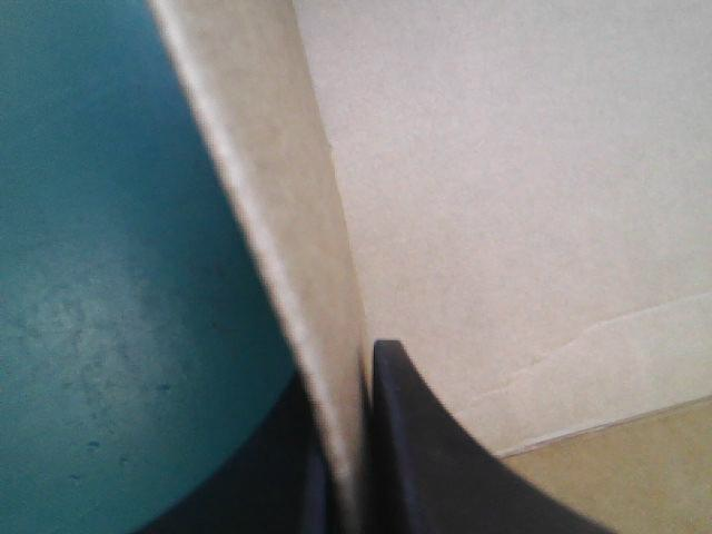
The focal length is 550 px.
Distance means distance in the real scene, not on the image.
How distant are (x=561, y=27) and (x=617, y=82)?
0.94 inches

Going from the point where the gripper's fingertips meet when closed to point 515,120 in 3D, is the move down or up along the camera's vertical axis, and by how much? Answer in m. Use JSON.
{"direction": "up", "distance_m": 0.067}

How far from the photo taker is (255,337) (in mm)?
172

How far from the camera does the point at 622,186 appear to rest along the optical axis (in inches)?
6.67

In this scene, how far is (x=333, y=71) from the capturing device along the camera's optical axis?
6.22 inches

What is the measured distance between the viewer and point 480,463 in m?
0.073

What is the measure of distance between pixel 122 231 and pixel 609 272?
0.149 m

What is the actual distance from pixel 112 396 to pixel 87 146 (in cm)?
7.7

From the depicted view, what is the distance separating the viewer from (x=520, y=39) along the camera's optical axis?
0.158 meters

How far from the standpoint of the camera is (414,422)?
0.084 m

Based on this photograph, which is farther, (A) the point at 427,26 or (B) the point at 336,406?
(A) the point at 427,26

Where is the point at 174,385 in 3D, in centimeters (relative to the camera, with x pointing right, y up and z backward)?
(-5.5, -4.6, -17.3)

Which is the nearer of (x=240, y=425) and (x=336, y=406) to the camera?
(x=336, y=406)

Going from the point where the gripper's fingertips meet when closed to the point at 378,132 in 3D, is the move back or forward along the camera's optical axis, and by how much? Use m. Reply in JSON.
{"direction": "forward", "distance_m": 0.042}

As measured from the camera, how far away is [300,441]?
0.260 feet

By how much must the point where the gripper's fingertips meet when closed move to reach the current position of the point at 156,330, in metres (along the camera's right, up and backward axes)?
(-0.061, 0.004, -0.048)

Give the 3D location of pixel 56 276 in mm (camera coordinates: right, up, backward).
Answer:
(-86, -11, -161)

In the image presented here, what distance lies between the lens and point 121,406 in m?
0.172

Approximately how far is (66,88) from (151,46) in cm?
2.6

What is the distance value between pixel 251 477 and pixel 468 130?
0.401 ft

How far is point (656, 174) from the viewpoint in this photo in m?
0.169

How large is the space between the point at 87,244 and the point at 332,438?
0.356 ft

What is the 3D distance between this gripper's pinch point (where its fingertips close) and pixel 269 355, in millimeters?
61

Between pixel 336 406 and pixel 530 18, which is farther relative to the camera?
pixel 530 18

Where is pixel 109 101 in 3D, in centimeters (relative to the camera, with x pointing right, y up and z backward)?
(-6.6, 3.8, -15.2)
